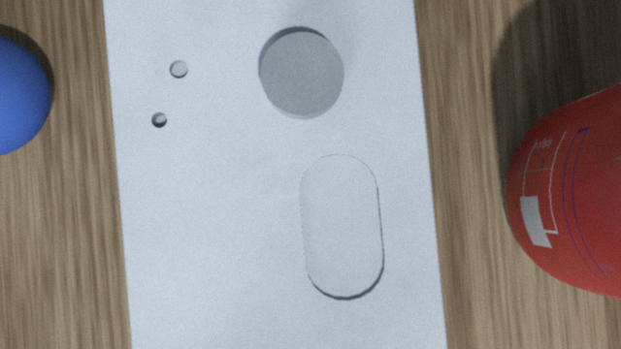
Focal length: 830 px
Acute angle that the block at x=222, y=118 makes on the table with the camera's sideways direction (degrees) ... 85
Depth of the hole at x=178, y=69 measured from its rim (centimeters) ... 0.5
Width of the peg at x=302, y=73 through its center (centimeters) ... 2.5
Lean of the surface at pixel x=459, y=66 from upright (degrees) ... 90
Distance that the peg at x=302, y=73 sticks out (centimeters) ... 1.2
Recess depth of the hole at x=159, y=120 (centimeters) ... 0.8
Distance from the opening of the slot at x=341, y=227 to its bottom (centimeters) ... 0.4
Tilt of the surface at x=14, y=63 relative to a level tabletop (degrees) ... 53
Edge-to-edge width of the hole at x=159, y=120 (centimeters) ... 0.5
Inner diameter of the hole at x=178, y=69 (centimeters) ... 0.6
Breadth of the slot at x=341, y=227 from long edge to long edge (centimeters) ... 2.4
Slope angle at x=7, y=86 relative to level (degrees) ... 37
